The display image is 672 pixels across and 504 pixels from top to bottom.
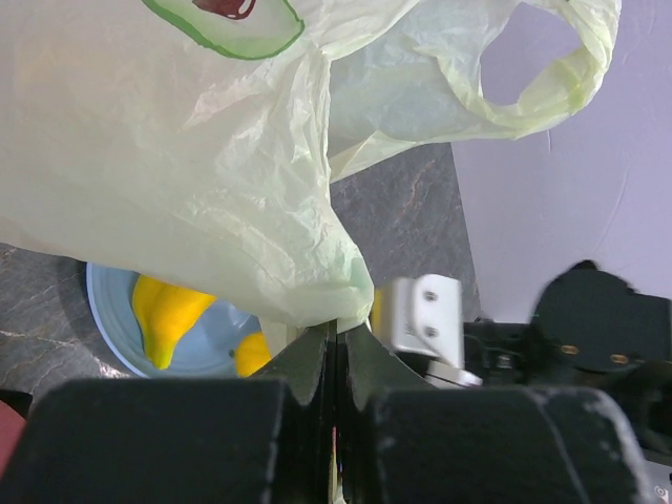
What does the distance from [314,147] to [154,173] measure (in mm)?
50

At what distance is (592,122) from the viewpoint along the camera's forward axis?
2.247 feet

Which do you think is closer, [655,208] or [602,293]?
[602,293]

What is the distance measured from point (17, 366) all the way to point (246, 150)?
0.843ft

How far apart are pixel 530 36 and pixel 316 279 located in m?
0.768

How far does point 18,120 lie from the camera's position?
12.5 cm

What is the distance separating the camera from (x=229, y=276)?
124 mm

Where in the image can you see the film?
(190,158)

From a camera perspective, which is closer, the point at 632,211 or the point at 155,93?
the point at 155,93

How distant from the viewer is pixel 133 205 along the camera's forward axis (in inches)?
4.86

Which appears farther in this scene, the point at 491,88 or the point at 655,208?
the point at 491,88

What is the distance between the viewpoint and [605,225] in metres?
0.720

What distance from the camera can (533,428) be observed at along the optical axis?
0.030 m

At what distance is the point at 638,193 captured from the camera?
0.676 m

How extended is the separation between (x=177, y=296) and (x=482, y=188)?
26.93 inches

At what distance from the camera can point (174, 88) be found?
131 millimetres

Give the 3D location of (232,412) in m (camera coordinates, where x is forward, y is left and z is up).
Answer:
(0.031, 0.008, -0.012)

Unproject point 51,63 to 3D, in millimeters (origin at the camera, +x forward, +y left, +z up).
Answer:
(128, 91, 60)
